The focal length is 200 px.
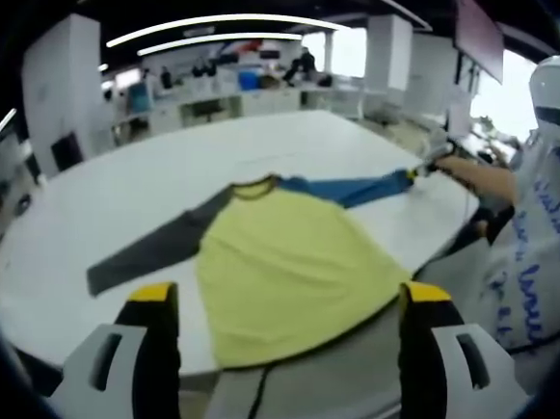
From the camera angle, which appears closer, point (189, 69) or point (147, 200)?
point (147, 200)

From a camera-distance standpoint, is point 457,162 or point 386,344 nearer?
point 386,344

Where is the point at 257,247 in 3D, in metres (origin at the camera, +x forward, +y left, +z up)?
(0.406, 0.044, -0.075)

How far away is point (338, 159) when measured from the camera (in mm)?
719

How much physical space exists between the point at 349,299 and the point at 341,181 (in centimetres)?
37.1

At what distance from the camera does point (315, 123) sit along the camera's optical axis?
1067 millimetres

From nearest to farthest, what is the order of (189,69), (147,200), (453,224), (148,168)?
1. (453,224)
2. (147,200)
3. (148,168)
4. (189,69)

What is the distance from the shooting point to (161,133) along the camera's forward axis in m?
2.054

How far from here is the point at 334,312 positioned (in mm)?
297

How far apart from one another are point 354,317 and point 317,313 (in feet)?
0.202

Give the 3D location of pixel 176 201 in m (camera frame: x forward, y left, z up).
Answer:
(0.525, 0.289, 0.019)

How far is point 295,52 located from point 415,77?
3245 millimetres

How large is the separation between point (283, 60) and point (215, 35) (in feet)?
7.003

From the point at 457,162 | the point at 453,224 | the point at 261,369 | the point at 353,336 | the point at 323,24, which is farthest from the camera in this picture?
the point at 323,24

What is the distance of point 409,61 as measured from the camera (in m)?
2.883

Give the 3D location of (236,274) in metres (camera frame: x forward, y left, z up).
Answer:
(0.357, 0.079, -0.118)

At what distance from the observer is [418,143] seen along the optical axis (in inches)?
110.64

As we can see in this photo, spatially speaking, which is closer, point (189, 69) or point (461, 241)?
point (461, 241)

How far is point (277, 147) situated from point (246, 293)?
1.999 ft

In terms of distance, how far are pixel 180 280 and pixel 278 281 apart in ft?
0.608

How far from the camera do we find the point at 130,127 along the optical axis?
3.402m

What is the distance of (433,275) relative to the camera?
30.1cm

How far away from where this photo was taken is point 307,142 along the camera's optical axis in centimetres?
84.3
